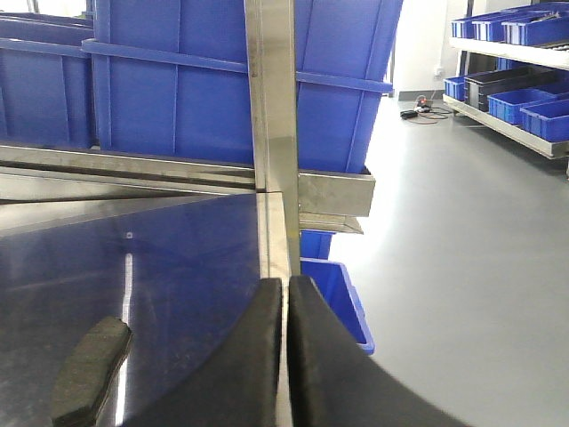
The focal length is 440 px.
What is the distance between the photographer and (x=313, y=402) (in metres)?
0.067

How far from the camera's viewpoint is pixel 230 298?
40.9 cm

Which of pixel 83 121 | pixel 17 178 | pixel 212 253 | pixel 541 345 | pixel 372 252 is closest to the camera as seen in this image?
pixel 212 253

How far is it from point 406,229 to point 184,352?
2108mm

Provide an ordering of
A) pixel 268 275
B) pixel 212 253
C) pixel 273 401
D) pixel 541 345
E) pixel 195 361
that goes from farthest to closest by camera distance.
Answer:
pixel 541 345 > pixel 212 253 > pixel 268 275 > pixel 195 361 > pixel 273 401

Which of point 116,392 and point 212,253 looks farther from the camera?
point 212,253

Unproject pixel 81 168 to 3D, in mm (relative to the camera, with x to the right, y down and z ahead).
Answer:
(-310, -48, 675)

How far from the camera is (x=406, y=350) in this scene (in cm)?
152.2

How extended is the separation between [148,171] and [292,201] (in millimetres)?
228

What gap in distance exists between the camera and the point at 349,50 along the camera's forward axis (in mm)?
672

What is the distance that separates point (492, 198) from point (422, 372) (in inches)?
60.26

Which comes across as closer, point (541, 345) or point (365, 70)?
point (365, 70)

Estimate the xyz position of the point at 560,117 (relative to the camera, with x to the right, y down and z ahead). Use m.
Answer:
(1.699, -0.508, 2.724)

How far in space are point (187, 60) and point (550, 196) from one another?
8.608 ft

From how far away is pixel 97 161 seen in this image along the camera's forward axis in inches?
26.47

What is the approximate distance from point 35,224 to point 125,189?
12.7 cm

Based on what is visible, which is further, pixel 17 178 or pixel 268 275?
pixel 17 178

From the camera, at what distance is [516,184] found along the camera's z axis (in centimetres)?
278.5

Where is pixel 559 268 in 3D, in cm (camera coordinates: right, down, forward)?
(121.5, 30.0, 195.6)

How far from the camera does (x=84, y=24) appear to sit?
0.932m

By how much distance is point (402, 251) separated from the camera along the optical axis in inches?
83.56

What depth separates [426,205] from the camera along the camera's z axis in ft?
8.473

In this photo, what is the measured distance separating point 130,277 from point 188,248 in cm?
7.5
